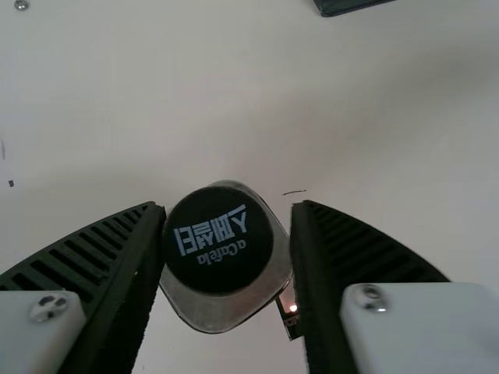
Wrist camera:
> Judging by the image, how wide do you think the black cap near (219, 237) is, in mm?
Around 38 mm, I'd say.
